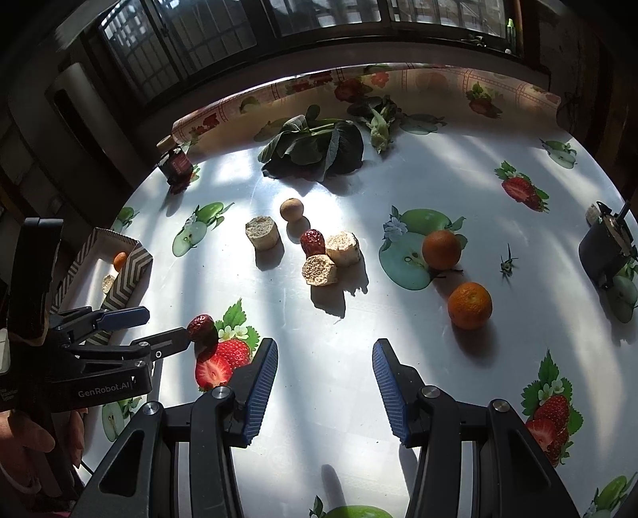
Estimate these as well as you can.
For the log: distance between the surface at (405, 87) and the surface at (440, 419)? Tell me briefly.

Roughly 51.5 cm in a straight line.

Next, the distance between the surface at (342, 263) and the surface at (385, 471). Tell me briefly.

~16.1 cm

More than 15 cm between the camera and the surface at (488, 409)?

no

Where along the depth axis is the surface at (489, 309), counting from the camera? Tell me briefly.

13.6 cm from the camera.

In terms of depth, which comes first from the camera: the surface at (405, 87) or the surface at (342, 263)? Tell me briefly.

The surface at (342, 263), by the look of it.

